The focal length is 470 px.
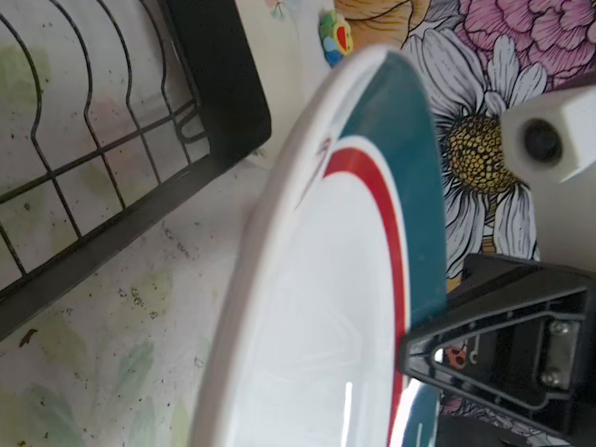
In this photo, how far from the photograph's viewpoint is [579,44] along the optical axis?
65.1 centimetres

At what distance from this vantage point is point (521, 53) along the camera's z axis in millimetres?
674

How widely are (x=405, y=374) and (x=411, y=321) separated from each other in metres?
0.021

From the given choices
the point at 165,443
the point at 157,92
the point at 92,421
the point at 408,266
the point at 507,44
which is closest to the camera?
the point at 408,266

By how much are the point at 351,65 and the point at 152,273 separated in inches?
8.41

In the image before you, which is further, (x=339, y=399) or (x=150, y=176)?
(x=150, y=176)

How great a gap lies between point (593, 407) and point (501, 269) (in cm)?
6.3

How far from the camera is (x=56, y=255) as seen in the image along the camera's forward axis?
22.3 cm

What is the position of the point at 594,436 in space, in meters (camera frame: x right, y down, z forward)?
(0.119, 0.084, 0.218)

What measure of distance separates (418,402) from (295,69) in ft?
1.232

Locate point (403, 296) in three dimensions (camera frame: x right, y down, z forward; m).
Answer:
(0.041, 0.029, 0.209)

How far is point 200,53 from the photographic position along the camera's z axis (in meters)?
0.306

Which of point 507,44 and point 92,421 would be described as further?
point 507,44

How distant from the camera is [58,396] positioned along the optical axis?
211 millimetres

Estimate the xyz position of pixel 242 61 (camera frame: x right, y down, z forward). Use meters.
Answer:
(-0.038, -0.093, 0.300)

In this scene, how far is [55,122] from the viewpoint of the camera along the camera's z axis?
23.3 cm

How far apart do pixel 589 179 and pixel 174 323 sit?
0.224m

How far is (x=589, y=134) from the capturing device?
0.218 m

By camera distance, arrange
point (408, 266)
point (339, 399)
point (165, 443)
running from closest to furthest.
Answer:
point (339, 399), point (408, 266), point (165, 443)

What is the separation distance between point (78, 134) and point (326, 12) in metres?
0.465

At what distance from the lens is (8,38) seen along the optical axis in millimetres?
214

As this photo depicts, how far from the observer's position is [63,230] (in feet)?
0.752

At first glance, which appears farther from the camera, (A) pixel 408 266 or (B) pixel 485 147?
(B) pixel 485 147
